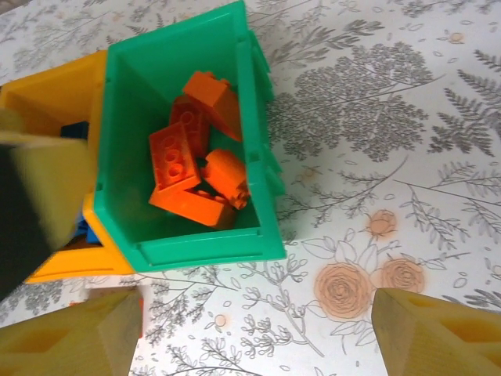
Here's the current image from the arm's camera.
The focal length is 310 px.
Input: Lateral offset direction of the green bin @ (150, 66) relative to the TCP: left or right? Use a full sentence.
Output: In this image, the green bin @ (150, 66) sits on the gripper's left.
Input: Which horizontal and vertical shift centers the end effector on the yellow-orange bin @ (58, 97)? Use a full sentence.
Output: Aligning the claw with the yellow-orange bin @ (58, 97) in the gripper's frame takes 7.3 inches left and 1.1 inches up.
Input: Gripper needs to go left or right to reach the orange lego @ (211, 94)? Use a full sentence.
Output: To bring the tool in line with the orange lego @ (211, 94), nudge it left.
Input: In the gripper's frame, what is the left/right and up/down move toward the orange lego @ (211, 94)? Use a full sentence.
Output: The sideways and vertical offset from the gripper's axis to the orange lego @ (211, 94) is 1.2 inches left and 1.6 inches up.
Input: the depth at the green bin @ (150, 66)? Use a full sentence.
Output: The depth of the green bin @ (150, 66) is 10.2 inches.
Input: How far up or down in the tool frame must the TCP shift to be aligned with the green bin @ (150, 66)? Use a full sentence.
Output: For the arm to point straight at the green bin @ (150, 66), its up/down shift in the gripper frame is 2.2 inches up.
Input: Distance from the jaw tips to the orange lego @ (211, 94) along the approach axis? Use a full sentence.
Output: Along the gripper's pointing direction, the orange lego @ (211, 94) lies ahead of the fingertips by 6.3 inches.
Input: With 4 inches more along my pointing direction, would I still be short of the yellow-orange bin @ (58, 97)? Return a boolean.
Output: True
